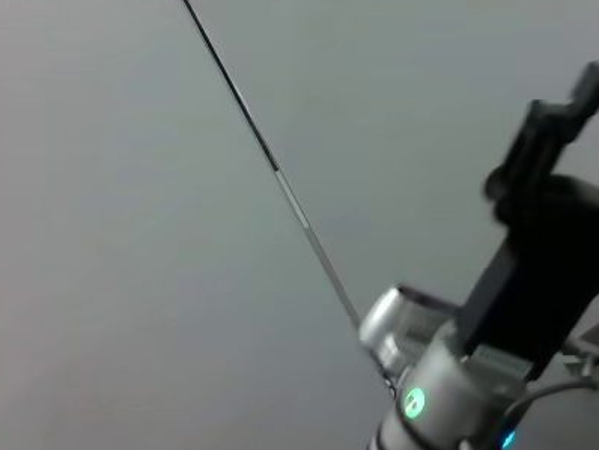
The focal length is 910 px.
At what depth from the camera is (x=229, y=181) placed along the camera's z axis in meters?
0.811

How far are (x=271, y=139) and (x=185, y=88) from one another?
0.088 m

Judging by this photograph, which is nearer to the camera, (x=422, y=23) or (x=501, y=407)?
(x=501, y=407)

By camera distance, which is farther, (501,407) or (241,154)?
(241,154)

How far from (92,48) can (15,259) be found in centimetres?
19.3

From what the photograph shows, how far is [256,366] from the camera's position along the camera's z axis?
80.4 cm

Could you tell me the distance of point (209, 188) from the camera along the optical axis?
0.811m

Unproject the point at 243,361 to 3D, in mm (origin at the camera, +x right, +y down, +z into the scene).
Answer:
(-48, 118, 804)

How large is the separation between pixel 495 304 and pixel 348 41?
0.442 meters

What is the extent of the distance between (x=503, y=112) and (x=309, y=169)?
0.186 metres

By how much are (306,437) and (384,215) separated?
0.202 metres

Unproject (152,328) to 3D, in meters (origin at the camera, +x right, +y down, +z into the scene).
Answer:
(-0.125, 0.089, 0.805)

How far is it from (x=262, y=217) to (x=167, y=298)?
0.350 feet

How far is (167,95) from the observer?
0.814 meters

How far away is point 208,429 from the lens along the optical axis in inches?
31.57

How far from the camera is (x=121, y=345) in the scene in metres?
0.805

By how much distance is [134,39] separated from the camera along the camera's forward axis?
2.678 feet

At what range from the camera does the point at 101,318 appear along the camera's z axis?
80.6 centimetres

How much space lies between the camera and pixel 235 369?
2.637ft

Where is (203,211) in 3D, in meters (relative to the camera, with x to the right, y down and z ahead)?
(-0.083, -0.012, 0.810)
